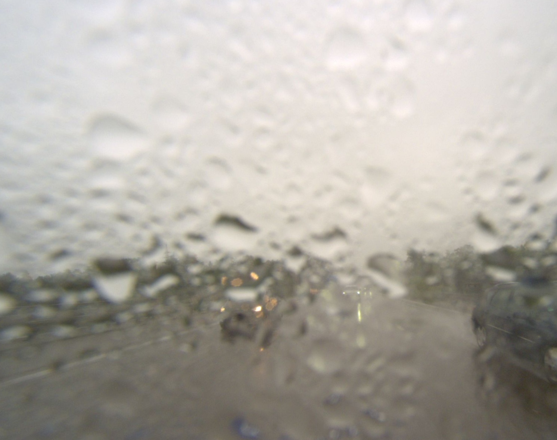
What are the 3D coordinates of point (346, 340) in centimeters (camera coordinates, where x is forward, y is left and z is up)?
(914, -194, -344)

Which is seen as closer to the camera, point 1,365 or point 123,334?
point 1,365

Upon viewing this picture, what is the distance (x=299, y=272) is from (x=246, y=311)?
196 ft

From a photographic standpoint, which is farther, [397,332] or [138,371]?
[397,332]

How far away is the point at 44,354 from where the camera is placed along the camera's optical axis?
10.2 meters

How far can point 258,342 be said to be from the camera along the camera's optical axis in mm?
10267

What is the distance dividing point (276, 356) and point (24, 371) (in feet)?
17.4

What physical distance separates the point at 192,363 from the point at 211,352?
4.60ft

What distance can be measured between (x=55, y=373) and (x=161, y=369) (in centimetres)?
214

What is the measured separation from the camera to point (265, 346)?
9351 mm

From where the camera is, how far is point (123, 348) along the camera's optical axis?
34.5 ft

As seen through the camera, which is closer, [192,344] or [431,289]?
[192,344]

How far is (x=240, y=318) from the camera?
40.6 ft

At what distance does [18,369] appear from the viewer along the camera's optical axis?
27.2ft

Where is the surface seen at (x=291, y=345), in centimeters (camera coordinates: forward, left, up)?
(923, -36, -352)

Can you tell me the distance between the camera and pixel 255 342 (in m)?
10.2

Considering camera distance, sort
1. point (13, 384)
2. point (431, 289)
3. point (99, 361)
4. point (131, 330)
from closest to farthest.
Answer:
point (13, 384) < point (99, 361) < point (131, 330) < point (431, 289)

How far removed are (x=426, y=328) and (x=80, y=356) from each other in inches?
388

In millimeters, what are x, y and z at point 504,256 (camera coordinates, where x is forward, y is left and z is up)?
(55278, -41283, -6038)

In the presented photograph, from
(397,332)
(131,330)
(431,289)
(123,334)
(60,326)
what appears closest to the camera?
(397,332)

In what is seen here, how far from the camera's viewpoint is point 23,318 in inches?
507

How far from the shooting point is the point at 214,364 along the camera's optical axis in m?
7.51

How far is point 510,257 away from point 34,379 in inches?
2524
